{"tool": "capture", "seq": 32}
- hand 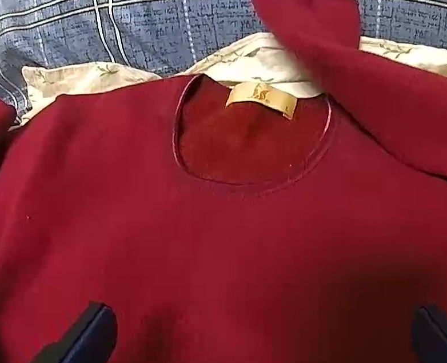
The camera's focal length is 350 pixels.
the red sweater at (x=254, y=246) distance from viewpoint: 14.7 cm
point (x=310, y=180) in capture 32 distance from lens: 17.1 cm
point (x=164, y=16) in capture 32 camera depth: 25.7 cm
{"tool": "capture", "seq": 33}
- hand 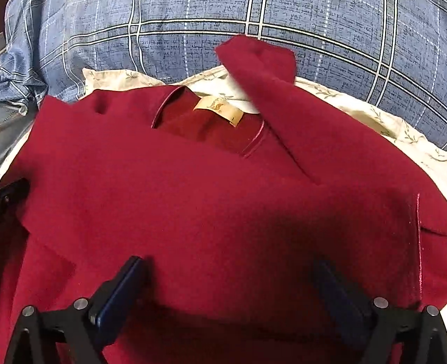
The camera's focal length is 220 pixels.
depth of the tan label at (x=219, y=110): 18.3 cm
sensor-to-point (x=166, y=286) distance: 9.6 cm
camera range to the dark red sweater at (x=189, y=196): 11.3 cm
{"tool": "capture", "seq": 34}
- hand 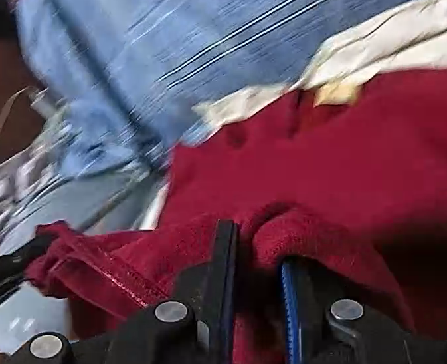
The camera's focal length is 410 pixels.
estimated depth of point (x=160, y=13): 47.7 cm
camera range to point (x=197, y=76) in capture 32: 23.8 cm
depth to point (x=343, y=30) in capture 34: 35.9 cm
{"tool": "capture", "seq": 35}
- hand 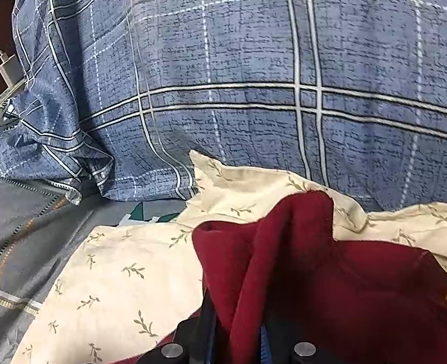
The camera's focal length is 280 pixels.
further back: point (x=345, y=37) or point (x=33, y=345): point (x=33, y=345)
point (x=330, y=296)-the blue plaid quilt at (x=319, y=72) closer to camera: point (x=330, y=296)
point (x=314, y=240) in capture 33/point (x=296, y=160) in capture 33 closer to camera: point (x=314, y=240) in capture 33
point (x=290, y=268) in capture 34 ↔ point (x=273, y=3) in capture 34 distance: 35.2 cm
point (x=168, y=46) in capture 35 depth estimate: 20.4 cm
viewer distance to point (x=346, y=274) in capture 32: 13.0 cm
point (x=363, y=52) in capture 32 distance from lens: 16.0 cm
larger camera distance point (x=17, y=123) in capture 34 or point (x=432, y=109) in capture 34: point (x=17, y=123) in capture 34
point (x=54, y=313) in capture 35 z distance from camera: 19.6 cm
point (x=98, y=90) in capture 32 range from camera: 27.7 cm
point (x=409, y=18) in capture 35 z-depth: 11.6 cm
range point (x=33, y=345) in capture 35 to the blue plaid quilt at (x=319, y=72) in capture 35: 31.4 cm
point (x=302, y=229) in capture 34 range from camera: 10.2 cm
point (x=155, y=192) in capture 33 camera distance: 11.5 cm
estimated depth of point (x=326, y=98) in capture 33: 19.7 cm
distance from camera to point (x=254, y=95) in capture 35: 18.5 cm
